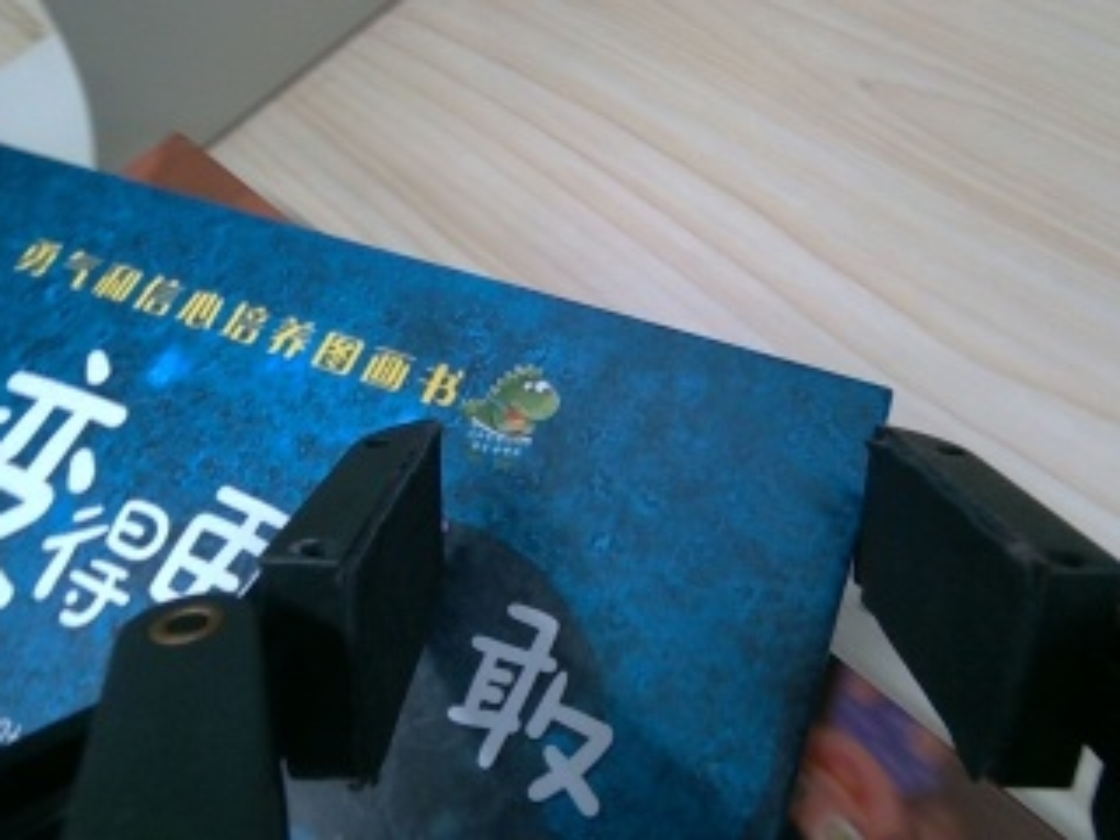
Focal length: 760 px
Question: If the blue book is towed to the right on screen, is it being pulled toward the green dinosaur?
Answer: yes

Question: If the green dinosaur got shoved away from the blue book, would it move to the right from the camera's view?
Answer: yes

